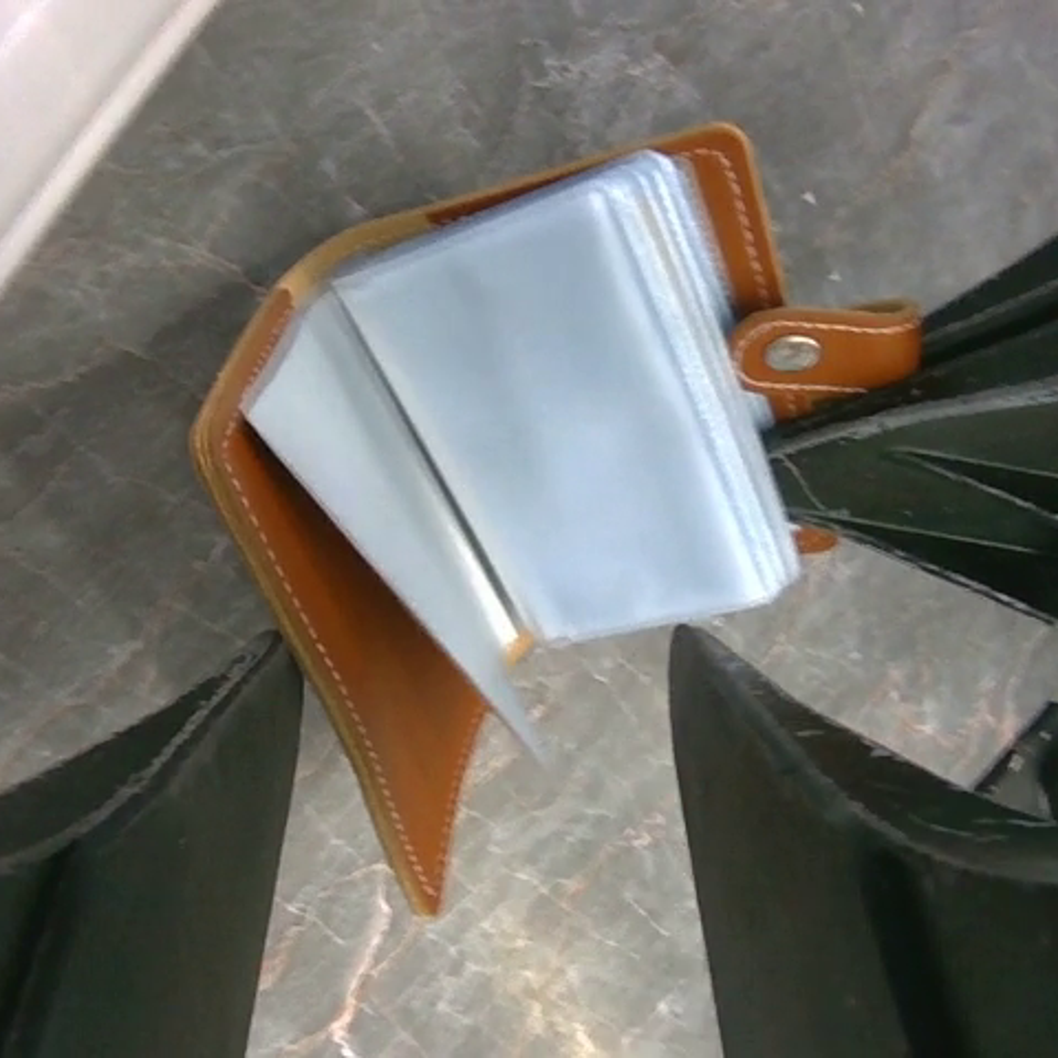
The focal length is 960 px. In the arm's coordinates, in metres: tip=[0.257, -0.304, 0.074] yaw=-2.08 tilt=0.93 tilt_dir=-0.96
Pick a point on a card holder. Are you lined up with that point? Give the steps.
Card holder: at (873, 347)
Where the gripper would land if lowered straight down: (415, 627)
Gap right in the image ≈ 0.072 m
Gap up in the image ≈ 0.049 m
Image right, in the arm's axes = (cos(yaw), sin(yaw)) = (cos(-2.08), sin(-2.08)) = (-0.487, -0.873)
Image up, in the arm's axes = (-sin(yaw), cos(yaw)) = (0.873, -0.487)
Move = gap right × image right + gap up × image up = 0.072 × (-0.487, -0.873) + 0.049 × (0.873, -0.487) = (0.008, -0.087) m
Target = tip + move = (0.257, -0.304) + (0.008, -0.087) = (0.265, -0.391) m
Distance to move = √(0.008² + (-0.087)²) = 0.087 m
Lined up (within 0.02 m)? 0.087 ≥ 0.02, so no
